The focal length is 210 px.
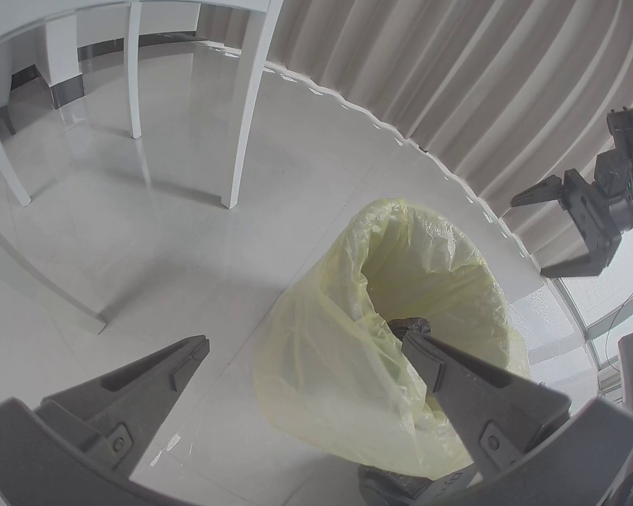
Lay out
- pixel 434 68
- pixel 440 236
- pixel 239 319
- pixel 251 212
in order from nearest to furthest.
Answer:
1. pixel 440 236
2. pixel 239 319
3. pixel 251 212
4. pixel 434 68

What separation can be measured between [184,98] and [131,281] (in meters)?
0.723

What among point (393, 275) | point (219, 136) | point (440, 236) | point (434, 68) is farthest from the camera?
point (434, 68)

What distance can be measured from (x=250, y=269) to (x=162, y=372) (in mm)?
324

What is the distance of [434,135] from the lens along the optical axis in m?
1.059

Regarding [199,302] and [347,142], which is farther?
[347,142]

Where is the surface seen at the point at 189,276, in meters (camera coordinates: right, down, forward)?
(-0.212, 0.044, 0.320)

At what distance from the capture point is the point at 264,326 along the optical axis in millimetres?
335

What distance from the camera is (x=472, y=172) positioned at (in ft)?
3.603

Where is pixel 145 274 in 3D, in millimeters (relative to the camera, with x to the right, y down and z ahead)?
(-281, 41, 289)

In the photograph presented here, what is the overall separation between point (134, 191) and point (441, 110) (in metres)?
1.417

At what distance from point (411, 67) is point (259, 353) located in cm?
138.4

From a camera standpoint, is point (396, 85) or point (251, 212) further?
point (396, 85)

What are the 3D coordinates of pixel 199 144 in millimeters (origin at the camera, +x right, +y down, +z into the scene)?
(-317, -295, 485)

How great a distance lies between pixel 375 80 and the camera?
3.228 ft

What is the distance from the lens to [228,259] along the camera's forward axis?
14.43 inches

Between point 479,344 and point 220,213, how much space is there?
47.6 centimetres

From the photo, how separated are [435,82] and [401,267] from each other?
3.923ft

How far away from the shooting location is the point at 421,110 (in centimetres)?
96.8

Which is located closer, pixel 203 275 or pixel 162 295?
pixel 162 295

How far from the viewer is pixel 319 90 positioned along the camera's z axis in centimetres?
111.3

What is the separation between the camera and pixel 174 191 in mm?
385

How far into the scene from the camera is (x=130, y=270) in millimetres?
279
